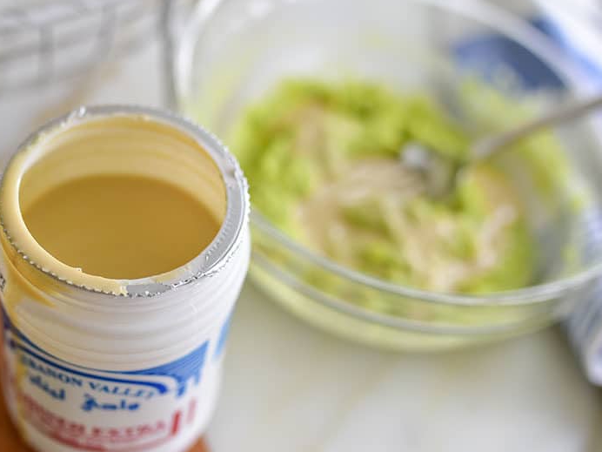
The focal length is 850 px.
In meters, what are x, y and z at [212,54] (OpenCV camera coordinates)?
(-0.07, -0.14, 0.67)

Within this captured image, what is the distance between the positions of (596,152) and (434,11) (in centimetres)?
19

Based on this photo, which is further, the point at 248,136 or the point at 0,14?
the point at 248,136

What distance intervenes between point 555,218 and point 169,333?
407 millimetres

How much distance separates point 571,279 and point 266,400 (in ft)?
0.67

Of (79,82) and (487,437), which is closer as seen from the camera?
(487,437)

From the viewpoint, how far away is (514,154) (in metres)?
0.70

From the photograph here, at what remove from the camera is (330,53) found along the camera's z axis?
74cm

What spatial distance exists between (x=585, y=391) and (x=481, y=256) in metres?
0.12

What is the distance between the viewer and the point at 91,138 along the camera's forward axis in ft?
1.31

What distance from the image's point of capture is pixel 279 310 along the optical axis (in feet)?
1.90

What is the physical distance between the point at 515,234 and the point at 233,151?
225 millimetres

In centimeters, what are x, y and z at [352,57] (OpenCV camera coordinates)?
(5, -15, 74)

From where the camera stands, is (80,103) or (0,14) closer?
(0,14)

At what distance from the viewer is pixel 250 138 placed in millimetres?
659

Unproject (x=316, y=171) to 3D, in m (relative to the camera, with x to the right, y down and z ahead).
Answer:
(0.01, -0.04, 0.65)

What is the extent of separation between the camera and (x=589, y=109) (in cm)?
62

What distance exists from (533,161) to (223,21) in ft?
0.91

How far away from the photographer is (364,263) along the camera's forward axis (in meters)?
0.59

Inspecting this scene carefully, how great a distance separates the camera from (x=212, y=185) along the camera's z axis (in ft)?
1.29

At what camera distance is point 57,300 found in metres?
0.34
